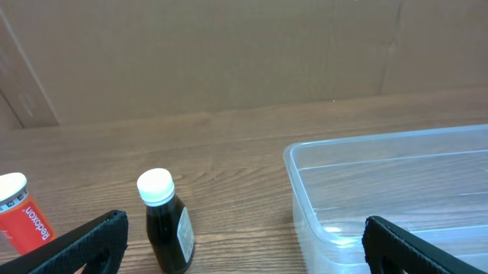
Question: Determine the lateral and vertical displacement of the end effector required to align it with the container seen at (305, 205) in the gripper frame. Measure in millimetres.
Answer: 48mm to the right, 63mm down.

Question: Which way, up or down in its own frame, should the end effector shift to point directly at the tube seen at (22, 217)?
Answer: Down.

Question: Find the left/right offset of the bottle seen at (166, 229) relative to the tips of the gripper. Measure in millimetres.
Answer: 71mm to the left.

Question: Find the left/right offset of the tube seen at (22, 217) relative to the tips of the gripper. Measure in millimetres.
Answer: 171mm to the left.

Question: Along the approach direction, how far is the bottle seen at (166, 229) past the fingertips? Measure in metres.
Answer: 0.094m.

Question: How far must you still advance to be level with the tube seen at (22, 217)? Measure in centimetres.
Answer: 7.2cm.

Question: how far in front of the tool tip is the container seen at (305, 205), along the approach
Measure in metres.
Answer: 0.082m.

